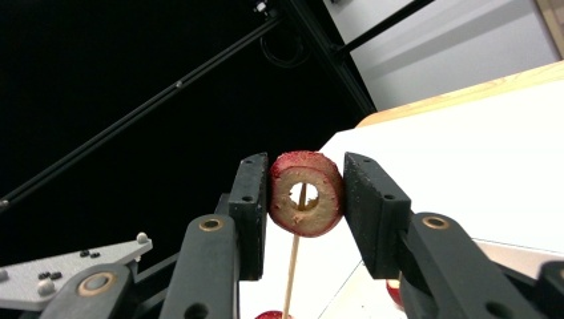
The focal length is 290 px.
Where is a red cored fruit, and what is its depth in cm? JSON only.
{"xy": [299, 166], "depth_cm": 9.5}
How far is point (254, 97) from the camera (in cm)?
132.2
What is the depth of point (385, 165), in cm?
39.5
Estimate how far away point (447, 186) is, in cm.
28.0
